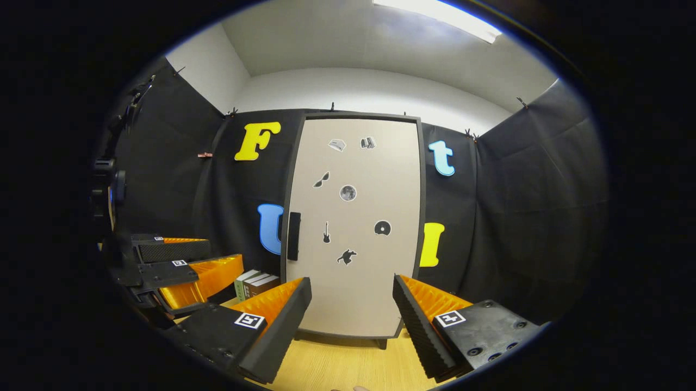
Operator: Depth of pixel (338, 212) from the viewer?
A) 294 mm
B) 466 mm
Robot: B
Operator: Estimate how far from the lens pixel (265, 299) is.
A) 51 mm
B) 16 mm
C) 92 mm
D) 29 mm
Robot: C
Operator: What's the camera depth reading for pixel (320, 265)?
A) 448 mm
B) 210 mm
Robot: A
